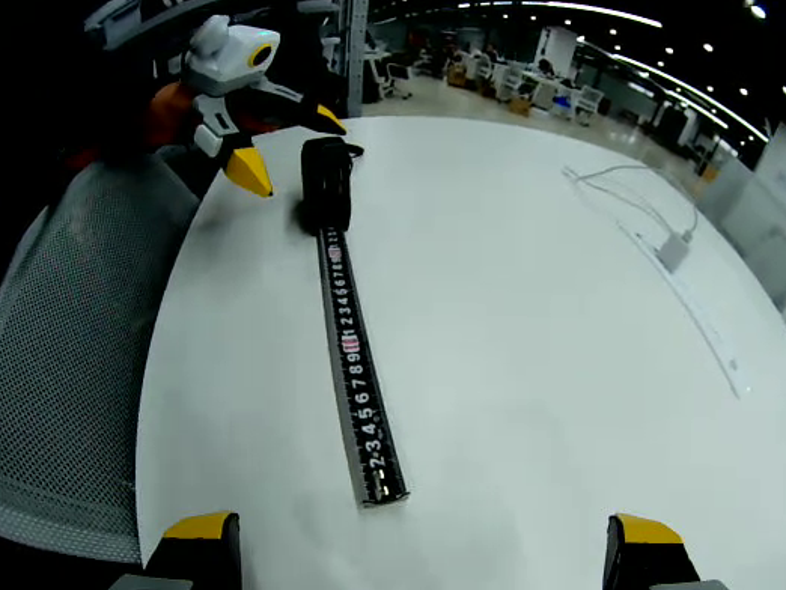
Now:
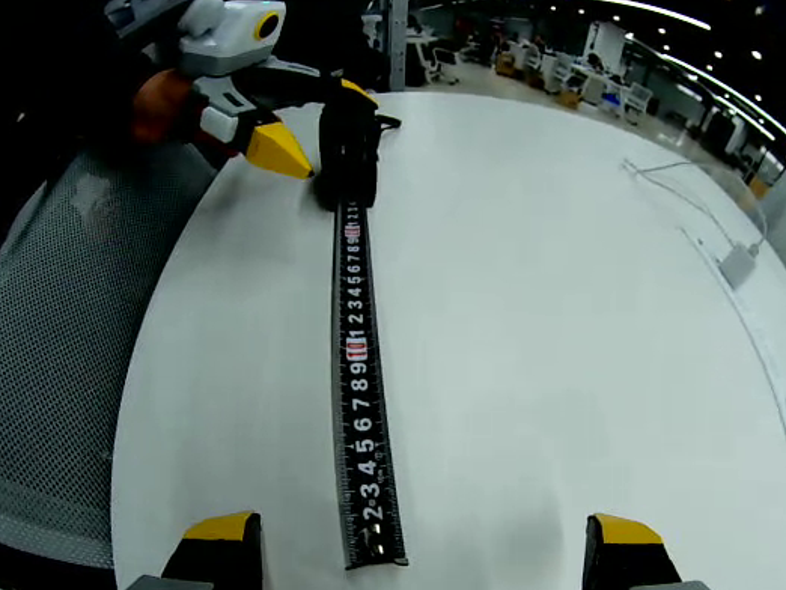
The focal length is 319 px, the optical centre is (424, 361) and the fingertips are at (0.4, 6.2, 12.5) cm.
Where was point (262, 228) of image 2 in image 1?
[253, 247]
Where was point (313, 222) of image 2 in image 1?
[299, 244]
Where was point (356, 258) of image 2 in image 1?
[340, 274]
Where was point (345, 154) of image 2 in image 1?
[326, 188]
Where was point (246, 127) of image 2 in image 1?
[227, 148]
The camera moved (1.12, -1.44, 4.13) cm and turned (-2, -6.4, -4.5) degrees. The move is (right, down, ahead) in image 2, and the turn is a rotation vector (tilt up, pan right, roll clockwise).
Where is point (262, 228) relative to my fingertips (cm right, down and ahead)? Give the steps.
Match in image 1: (253, 247)
Lens distortion: noticeable, but triangulation still works here
With the camera's turn undone = (253, 247) rotated by (2, 6.4, 4.5) degrees = (304, 229)
Disparity in x = 304 − 262 = 42 px
Pixels from centre = 304 − 424 = -120 px
Depth = (focal length × move right − pixels from centre × move ahead) ÷ disparity = (319 × 1.12 − (-120) × 4.13) ÷ 42 = (357.28 − (-495.6)) ÷ 42 = 852.88 ÷ 42 = 20.3 cm
Right of the camera ≈ -12.1 cm
Down from the camera ≈ -10.0 cm
Offset = (right, down, depth) − fingertips = (-12.1, -10.0, 20.3) − (0.4, 6.2, 12.5) = (-12.5, -16.2, 7.8) cm
Is that point where the fingertips would close? no
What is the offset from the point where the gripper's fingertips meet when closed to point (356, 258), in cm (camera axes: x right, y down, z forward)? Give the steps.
Match in image 1: (340, 274)
Lens distortion: small
With the camera's turn undone = (340, 274) rotated by (2, 6.4, 4.5) degrees = (384, 259)
Disparity in x = 384 − 356 = 28 px
Pixels from centre = 384 − 424 = -40 px
Depth = (focal length × move right − pixels from centre × move ahead) ÷ disparity = (319 × 1.12 − (-40) × 4.13) ÷ 28 = (357.28 − (-165.2)) ÷ 28 = 522.48 ÷ 28 = 18.7 cm
Right of the camera ≈ -4.2 cm
Down from the camera ≈ -6.4 cm
Offset = (right, down, depth) − fingertips = (-4.2, -6.4, 18.7) − (0.4, 6.2, 12.5) = (-4.6, -12.6, 6.2) cm
Is that point where the fingertips would close? no
